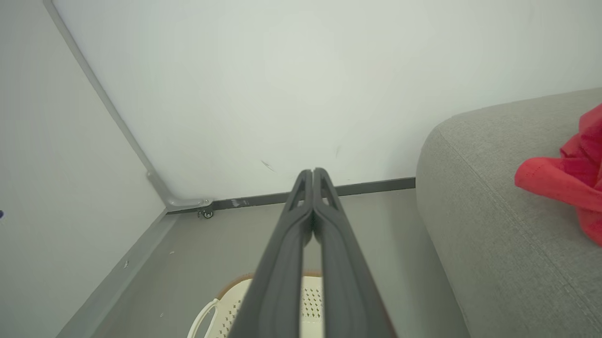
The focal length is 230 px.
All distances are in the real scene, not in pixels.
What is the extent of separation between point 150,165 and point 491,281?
3.928 ft

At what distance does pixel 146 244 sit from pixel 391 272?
0.956m

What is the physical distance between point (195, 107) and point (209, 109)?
0.163 ft

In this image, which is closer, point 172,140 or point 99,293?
point 99,293

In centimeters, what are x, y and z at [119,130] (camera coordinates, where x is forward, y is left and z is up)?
(93.1, 73.6, 22.4)

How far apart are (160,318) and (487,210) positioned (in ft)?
2.925

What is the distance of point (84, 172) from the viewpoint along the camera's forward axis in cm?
78.4

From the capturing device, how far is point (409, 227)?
2.503 feet

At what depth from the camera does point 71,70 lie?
78.3 centimetres

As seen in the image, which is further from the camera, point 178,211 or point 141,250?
point 178,211

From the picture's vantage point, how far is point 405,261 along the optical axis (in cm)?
67.1

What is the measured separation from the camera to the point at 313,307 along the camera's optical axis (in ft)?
1.774

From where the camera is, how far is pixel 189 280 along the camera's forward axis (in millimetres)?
809

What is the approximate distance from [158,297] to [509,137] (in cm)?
103.1

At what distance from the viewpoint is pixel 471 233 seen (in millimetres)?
352

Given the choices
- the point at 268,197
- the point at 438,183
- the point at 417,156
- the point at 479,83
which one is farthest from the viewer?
the point at 268,197

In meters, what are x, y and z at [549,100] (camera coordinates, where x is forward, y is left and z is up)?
(0.431, -0.481, 0.164)

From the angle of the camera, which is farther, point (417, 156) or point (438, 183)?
point (417, 156)

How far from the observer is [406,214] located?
2.653 feet

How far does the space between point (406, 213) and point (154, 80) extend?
0.995 metres

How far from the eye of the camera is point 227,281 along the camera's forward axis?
2.503 ft

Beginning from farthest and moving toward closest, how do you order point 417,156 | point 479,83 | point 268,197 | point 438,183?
point 268,197 → point 417,156 → point 479,83 → point 438,183

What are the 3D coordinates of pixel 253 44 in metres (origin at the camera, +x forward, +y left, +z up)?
(0.689, 0.142, 0.418)
